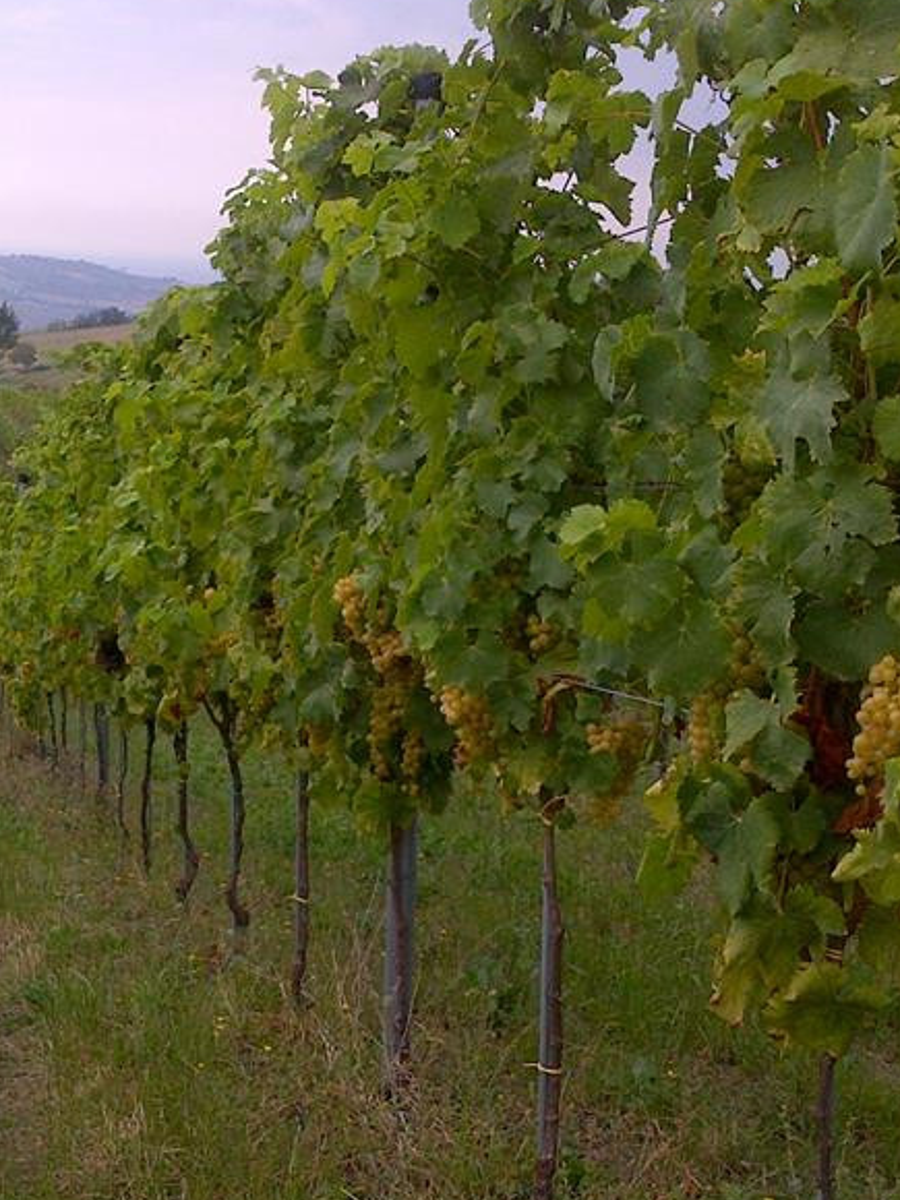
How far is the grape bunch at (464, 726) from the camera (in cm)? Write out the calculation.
Opposite edges: (456, 686), (486, 766)
True size ~ 23.7 cm
Size in the image = sqrt((486 - 456)**2 + (766 - 686)**2) = 85 px
Focal length ~ 1380 px
Distance from the camera = focal length * true size / size in the image = 1380 * 23.7 / 85 = 384.8 cm
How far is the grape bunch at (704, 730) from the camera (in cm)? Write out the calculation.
Opposite edges: (707, 695), (700, 765)
True size ~ 13.5 cm
Size in the image = sqrt((707 - 700)**2 + (765 - 695)**2) = 70 px
Distance from the camera = focal length * true size / size in the image = 1380 * 13.5 / 70 = 266.1 cm
